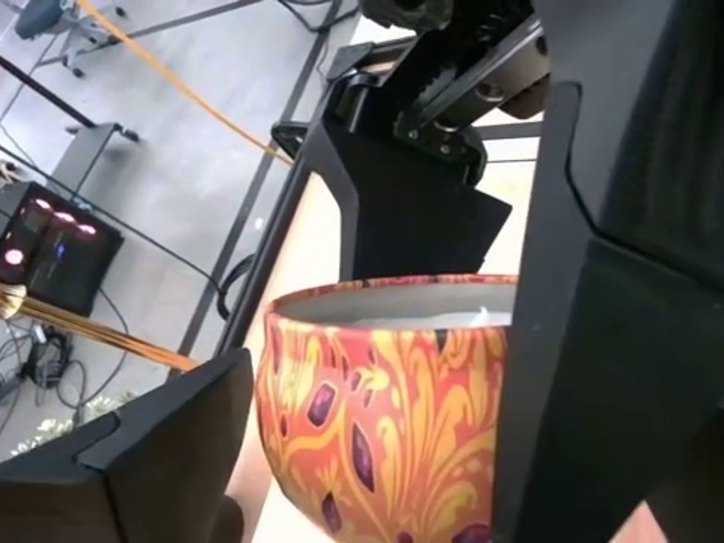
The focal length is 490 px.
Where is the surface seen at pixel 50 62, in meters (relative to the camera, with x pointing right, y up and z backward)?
(-2.568, 1.723, -4.060)

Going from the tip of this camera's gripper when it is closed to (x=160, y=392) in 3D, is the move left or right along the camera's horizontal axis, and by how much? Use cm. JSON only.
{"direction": "left", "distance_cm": 4.6}

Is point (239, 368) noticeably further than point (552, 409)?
Yes

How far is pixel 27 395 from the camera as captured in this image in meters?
2.294

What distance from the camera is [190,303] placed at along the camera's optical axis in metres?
2.025

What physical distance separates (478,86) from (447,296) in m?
0.046

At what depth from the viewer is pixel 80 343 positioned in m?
2.281

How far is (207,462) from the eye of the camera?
85 millimetres

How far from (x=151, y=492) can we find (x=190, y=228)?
91.94 inches

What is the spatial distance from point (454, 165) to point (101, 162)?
3360 millimetres

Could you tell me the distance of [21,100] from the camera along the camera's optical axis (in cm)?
360.8

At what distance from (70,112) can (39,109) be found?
0.677 m

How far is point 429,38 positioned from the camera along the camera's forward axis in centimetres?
10.7

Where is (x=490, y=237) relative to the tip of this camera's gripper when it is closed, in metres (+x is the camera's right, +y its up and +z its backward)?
(0.025, 0.030, -0.033)

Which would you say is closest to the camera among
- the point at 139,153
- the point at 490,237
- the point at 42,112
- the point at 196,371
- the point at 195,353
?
the point at 196,371

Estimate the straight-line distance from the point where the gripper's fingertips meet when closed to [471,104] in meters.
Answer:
0.060

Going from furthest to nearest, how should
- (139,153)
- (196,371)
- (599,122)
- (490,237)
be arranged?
(139,153), (490,237), (196,371), (599,122)

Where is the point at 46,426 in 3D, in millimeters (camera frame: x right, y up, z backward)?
(-1370, -671, -2120)

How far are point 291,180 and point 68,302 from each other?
212.1cm

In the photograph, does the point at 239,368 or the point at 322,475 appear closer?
the point at 322,475

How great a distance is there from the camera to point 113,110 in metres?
3.275

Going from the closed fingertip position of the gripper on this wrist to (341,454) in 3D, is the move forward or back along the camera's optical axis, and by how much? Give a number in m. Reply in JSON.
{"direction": "back", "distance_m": 0.049}

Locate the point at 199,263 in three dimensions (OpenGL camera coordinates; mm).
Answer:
(-697, 35, -2117)

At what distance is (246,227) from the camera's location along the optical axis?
2.075 metres

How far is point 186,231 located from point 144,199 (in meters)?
0.489

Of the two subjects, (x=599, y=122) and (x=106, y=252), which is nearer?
(x=599, y=122)

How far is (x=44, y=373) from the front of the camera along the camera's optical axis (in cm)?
227.7
